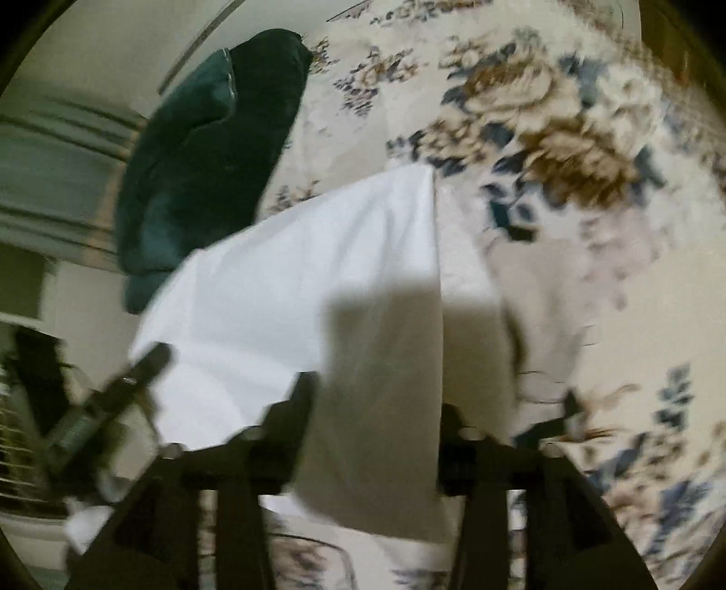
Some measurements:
1. Report the depth value at point 181,206. (Unit: centimetres) Tell me briefly.
The depth of point 181,206 is 42.2 centimeters.
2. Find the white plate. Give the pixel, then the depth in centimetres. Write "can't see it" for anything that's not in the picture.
can't see it
3. The floral bedspread at 567,136 to point 219,186, how far? (Unit: centimetres) Answer in a sentence. Write "can't see it" for anything that's not in the picture.
Measured in 3D, the distance from the floral bedspread at 567,136 to point 219,186 is 56.0 centimeters.
4. Length of the straight line joining point 131,263 and point 152,197? (Unit: centimetres) Answer in a sentence.
The real-world distance between point 131,263 and point 152,197 is approximately 17.0 centimeters.
